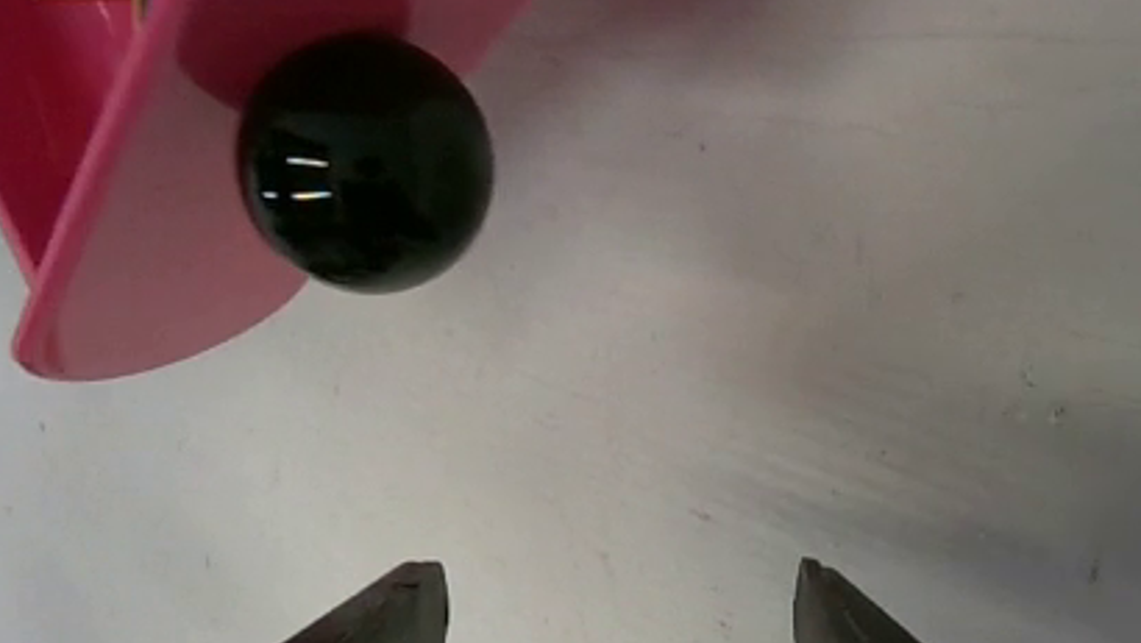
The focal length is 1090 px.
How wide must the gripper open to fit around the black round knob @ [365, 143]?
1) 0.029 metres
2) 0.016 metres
1
